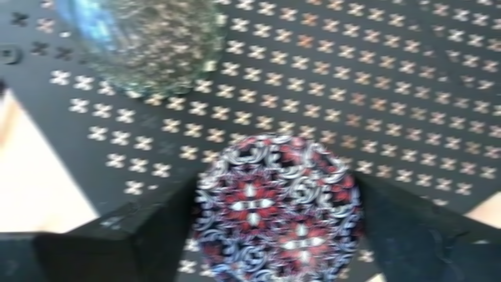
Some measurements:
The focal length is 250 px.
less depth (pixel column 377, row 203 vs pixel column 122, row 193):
Pixel column 377, row 203
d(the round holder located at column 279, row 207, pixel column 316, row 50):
8.6 cm
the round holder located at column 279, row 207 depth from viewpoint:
9.0 cm
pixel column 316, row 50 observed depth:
13.2 cm
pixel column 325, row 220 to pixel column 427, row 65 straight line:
10.8 cm
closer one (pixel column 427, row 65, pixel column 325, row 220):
Pixel column 325, row 220
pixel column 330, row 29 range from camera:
13.3 cm
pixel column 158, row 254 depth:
7.1 cm
